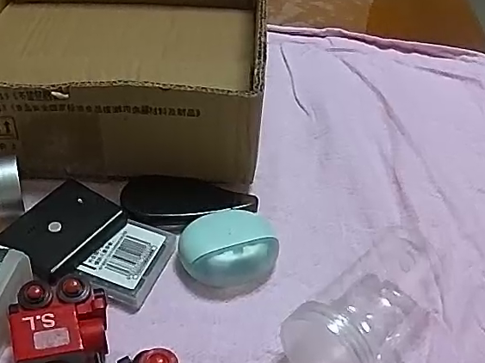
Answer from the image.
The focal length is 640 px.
Which side edge of the frame is the open cardboard box seen at (82, 122) closest to: right or left? left
If you stood behind the camera looking the way it points, which hand would be on the side of the open cardboard box seen at (82, 122): right or left? left
